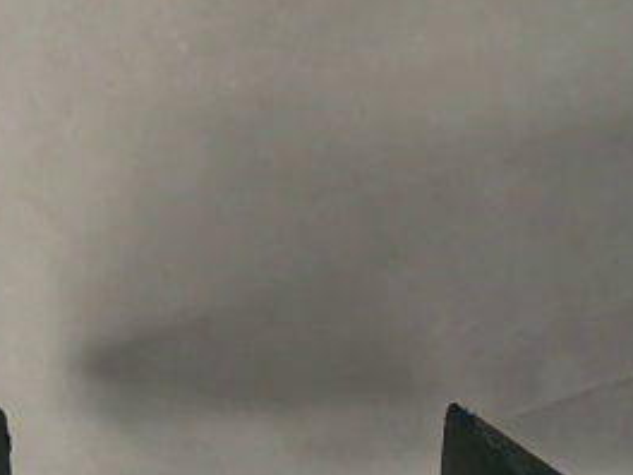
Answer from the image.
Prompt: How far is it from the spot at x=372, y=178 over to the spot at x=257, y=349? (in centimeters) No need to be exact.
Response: 4 centimeters

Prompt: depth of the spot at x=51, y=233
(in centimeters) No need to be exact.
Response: 16 centimeters

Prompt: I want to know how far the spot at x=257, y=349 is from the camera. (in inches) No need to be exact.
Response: 6 inches

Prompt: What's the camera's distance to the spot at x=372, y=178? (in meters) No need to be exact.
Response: 0.15 meters

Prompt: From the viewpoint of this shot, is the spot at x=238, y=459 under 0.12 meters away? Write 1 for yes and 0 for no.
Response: 0

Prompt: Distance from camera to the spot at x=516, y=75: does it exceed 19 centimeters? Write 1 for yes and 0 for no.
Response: 0

